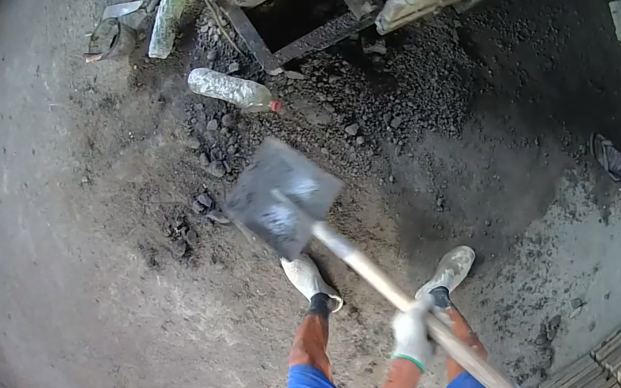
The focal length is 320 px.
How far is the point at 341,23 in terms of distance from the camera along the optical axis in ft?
2.587

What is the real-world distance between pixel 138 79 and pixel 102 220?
0.524m

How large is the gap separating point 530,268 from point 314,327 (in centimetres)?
85.7

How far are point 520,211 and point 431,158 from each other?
1.283 feet

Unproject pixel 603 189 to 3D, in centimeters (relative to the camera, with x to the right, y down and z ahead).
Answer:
(118.7, -7.8, 89.2)

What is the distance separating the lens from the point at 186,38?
0.928 meters

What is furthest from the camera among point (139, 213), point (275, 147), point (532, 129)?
point (139, 213)

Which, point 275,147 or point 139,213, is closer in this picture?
point 275,147

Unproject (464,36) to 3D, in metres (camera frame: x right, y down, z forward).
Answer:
(0.465, -0.545, 0.866)

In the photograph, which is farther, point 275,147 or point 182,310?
point 182,310

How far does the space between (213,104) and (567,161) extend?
126.8 centimetres

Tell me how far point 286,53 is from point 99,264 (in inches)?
40.03

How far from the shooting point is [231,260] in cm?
103.4

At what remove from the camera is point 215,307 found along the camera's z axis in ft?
3.466

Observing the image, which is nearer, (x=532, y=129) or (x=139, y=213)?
(x=532, y=129)

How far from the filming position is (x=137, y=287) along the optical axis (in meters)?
1.044

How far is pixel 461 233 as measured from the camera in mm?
963

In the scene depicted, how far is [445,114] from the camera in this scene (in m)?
0.918

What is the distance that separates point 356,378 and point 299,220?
2.410 ft

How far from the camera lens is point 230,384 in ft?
3.598

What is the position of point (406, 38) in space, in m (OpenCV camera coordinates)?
(0.282, -0.520, 0.916)

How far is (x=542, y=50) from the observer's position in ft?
2.751

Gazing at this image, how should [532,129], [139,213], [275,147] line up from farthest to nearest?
[139,213], [532,129], [275,147]
